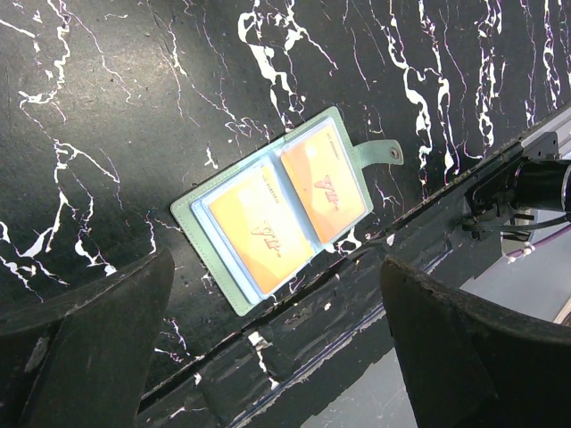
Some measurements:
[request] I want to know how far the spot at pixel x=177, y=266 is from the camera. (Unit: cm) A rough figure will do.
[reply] 25 centimetres
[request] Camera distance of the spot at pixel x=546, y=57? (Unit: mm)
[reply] 449 millimetres
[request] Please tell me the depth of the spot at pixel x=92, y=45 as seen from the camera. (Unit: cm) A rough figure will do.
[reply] 20 centimetres
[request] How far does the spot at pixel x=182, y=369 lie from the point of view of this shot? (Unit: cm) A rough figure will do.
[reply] 26 centimetres
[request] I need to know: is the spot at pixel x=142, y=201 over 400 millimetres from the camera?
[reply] no
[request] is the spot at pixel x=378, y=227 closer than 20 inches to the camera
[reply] yes
